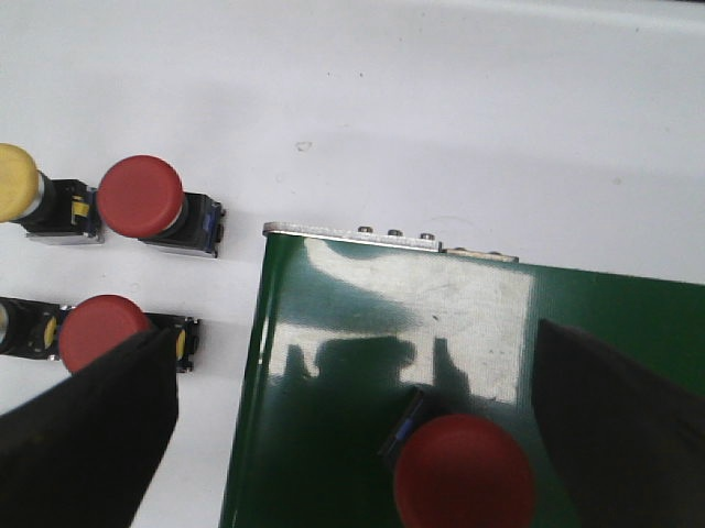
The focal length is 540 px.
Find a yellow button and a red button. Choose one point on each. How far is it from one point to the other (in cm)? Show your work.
Yellow button: at (18, 167), depth ~ 24.5 cm
Red button: at (140, 191), depth ~ 24.0 cm
Difference across the image ~ 5.7 cm
Depth difference = 24.5 - 24.0 = 0.5 cm
Distance = sqrt(difference across the image**2 + depth difference**2) = sqrt(5.7**2 + 0.5**2) = 5.7 cm
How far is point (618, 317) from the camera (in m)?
0.226
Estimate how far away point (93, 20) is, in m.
0.345
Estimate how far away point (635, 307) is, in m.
0.226
